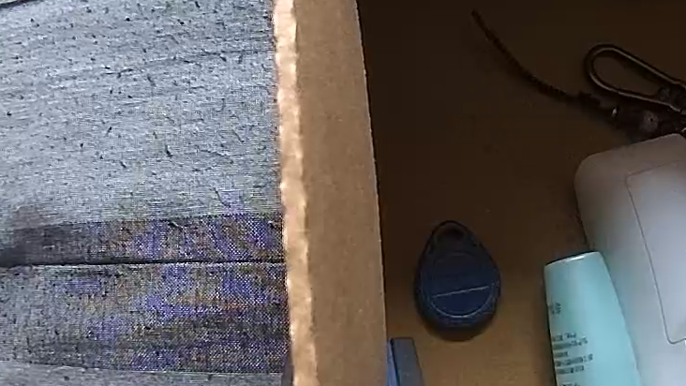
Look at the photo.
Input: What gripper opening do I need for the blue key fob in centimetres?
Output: about 2.8 centimeters
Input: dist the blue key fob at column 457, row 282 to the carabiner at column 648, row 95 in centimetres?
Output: about 10.0 centimeters
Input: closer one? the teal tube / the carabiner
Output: the teal tube
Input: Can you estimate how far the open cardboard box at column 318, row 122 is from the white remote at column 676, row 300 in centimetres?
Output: about 13.1 centimeters
